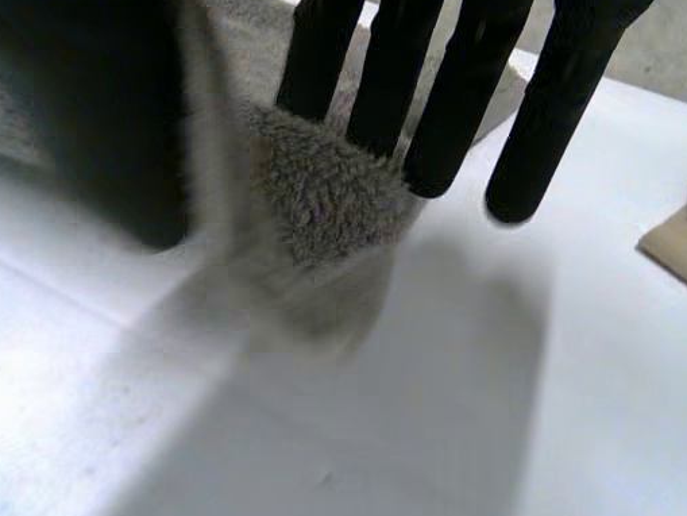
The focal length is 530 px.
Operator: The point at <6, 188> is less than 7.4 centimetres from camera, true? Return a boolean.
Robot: false
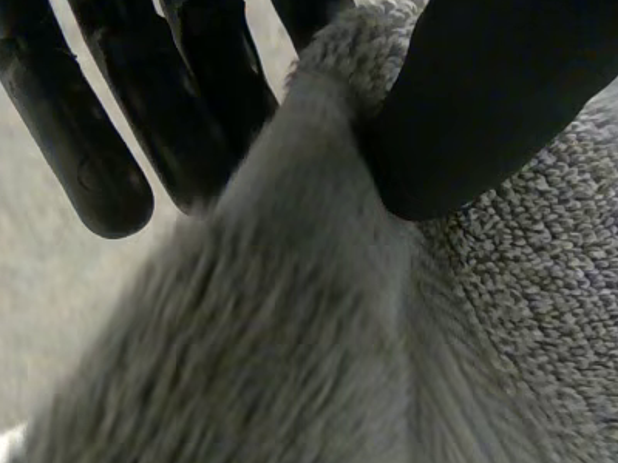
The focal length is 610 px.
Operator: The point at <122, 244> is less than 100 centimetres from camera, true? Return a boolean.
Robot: true
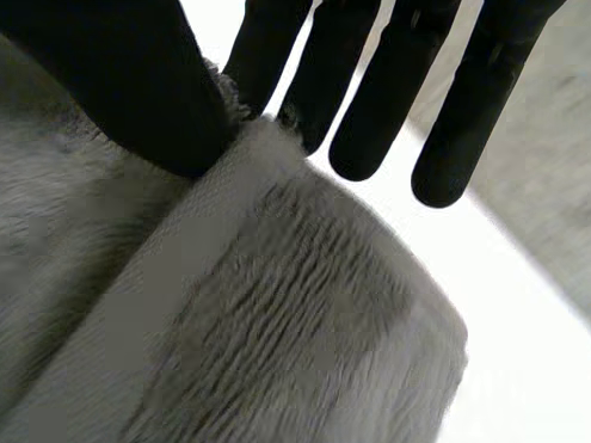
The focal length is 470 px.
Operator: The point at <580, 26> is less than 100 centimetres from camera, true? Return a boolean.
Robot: true
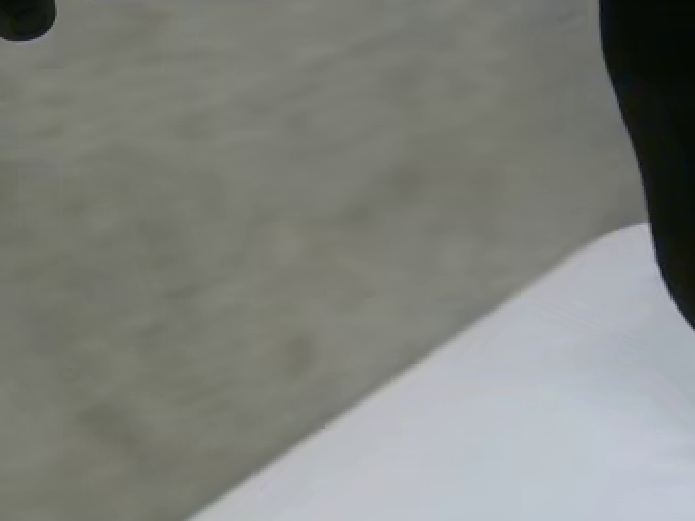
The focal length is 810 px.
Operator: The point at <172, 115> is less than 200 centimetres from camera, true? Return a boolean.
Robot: true
